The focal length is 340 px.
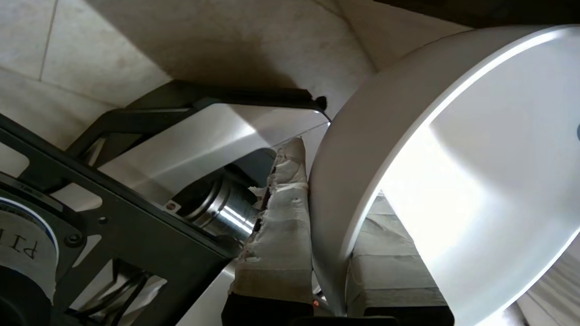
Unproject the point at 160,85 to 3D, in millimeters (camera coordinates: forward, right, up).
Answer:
(636, -241, 145)

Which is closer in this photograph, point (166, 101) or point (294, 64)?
point (166, 101)

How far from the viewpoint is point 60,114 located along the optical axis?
1.975ft

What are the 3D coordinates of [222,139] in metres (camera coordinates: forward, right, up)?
(0.449, -0.089, 0.031)

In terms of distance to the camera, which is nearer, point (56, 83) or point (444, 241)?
point (444, 241)

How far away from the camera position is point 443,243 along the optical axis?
0.141m

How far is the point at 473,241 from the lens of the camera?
0.139 meters

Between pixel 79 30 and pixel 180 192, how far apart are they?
31.9 centimetres

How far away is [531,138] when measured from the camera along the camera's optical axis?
125 millimetres

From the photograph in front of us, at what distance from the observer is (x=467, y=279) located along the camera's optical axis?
0.135m

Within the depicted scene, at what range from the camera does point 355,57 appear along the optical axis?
2.383ft

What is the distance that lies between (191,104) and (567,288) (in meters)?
0.865

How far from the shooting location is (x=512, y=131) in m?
0.126

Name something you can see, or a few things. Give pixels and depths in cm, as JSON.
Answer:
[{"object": "dish", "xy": [477, 188], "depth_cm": 13.9}]

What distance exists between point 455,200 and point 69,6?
0.634 metres

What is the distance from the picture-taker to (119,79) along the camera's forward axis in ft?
1.999

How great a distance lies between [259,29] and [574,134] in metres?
0.598

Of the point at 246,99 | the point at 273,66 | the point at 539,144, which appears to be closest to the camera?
the point at 539,144
